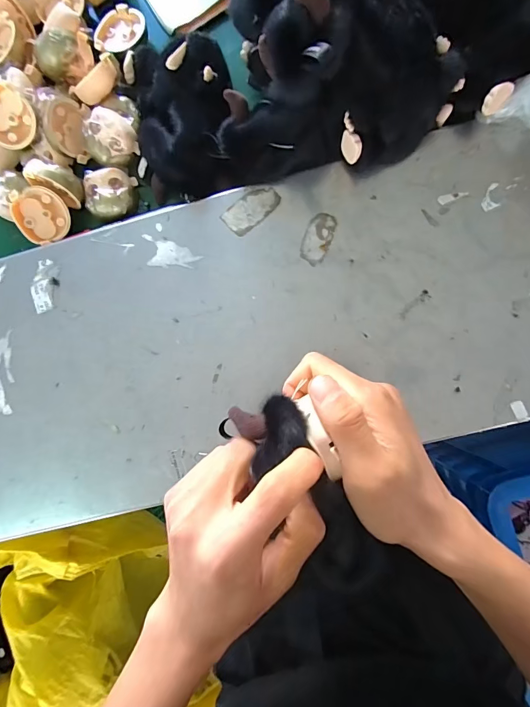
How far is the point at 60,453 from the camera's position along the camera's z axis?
32.2cm

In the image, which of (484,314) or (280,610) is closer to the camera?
(484,314)

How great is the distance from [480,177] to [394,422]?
22.0 centimetres

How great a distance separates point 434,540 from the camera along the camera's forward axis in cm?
21.8

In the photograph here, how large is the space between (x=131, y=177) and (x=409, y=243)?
260mm

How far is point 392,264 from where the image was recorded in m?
0.303

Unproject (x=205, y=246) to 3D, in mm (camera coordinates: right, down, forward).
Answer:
(-51, -91, 322)

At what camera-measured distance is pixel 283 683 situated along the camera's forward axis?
30.4cm

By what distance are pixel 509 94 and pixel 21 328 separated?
436mm

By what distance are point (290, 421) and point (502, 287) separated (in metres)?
0.205

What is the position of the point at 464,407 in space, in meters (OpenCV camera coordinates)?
(0.151, 0.041, 0.289)

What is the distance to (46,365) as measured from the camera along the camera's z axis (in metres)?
0.328

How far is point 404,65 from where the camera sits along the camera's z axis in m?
0.256

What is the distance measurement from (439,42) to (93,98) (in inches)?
11.52

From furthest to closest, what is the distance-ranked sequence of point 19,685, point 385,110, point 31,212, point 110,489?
point 19,685, point 31,212, point 110,489, point 385,110

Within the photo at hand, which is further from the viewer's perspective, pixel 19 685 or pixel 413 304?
pixel 19 685

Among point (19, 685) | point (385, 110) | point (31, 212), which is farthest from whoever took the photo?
point (19, 685)

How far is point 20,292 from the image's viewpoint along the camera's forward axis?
0.339 metres

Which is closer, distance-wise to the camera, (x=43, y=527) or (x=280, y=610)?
(x=43, y=527)

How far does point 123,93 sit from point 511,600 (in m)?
0.494

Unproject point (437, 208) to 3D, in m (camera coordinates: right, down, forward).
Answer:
(0.138, -0.115, 0.301)

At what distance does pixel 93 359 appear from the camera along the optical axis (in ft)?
1.061

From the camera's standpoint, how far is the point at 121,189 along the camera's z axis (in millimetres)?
350
